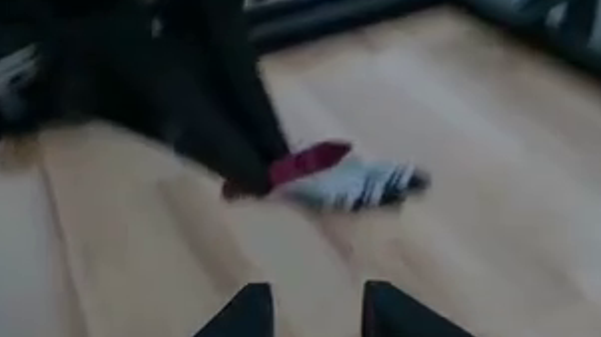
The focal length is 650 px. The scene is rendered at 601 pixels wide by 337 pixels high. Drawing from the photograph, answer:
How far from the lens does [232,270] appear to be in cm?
35.3

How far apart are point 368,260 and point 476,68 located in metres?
0.23

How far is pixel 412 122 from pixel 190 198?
166 mm

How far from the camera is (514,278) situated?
1.104 ft

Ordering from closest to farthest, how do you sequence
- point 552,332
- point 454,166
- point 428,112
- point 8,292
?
point 552,332 < point 8,292 < point 454,166 < point 428,112

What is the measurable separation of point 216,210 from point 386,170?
0.359ft

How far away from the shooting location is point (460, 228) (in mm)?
371

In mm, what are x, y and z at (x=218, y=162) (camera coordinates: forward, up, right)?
(222, 2, -28)

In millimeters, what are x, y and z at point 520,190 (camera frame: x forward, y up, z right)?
(395, -14, 129)

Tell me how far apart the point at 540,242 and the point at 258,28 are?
1.043ft

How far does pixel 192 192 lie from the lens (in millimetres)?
415

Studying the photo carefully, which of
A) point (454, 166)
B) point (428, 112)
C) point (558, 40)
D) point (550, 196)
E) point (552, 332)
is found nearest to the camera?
point (552, 332)

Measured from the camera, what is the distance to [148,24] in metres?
0.21

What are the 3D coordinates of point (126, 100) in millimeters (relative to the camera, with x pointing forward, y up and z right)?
(225, 24, -61)

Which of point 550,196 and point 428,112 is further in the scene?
point 428,112

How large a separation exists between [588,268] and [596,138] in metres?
0.13

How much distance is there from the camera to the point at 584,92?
48.4cm

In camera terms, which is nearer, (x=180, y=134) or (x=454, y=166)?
(x=180, y=134)

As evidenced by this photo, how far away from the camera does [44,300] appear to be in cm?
34.2

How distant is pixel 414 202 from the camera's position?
0.39 metres

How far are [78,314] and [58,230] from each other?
0.08 metres

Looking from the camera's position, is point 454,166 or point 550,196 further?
point 454,166

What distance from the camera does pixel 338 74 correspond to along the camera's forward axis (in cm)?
53.1
